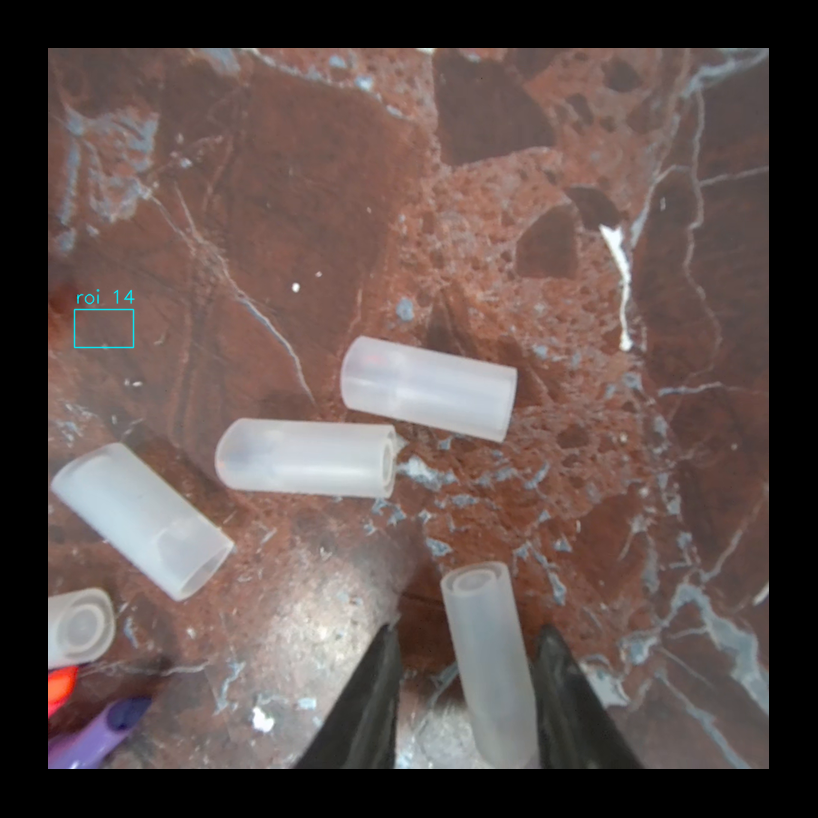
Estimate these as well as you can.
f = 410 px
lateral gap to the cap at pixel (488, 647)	8 mm right
